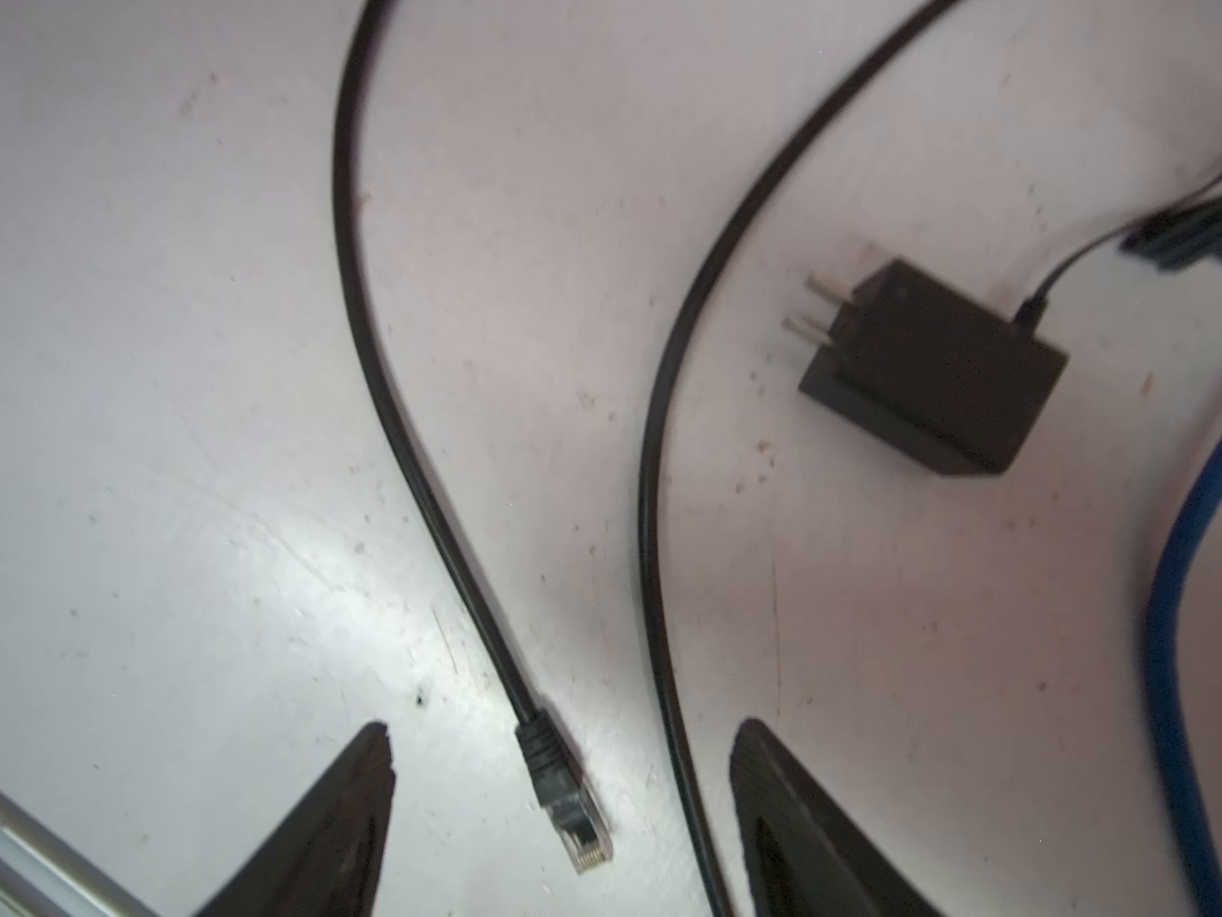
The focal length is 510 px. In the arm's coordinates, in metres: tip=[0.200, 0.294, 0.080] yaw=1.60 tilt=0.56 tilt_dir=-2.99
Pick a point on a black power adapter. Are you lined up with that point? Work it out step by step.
Black power adapter: at (938, 370)
Spot straight below the gripper: (563, 651)
Offset right in the image: about 0.097 m
Offset up in the image: about 0.073 m
Image right, in the arm's axes = (cos(yaw), sin(yaw)) = (cos(1.60), sin(1.60)) = (-0.029, 1.000)
Image up, in the arm's axes = (-sin(yaw), cos(yaw)) = (-1.000, -0.029)
Move = offset right * image right + offset up * image up = 0.097 * (-0.029, 1.000) + 0.073 * (-1.000, -0.029) = (-0.076, 0.095) m
New position = tip + move = (0.200, 0.294) + (-0.076, 0.095) = (0.124, 0.389) m
Length of the move = sqrt((-0.076)^2 + 0.095^2) = 0.122 m
Lined up (within 0.02 m)? 0.122 >= 0.02, so no
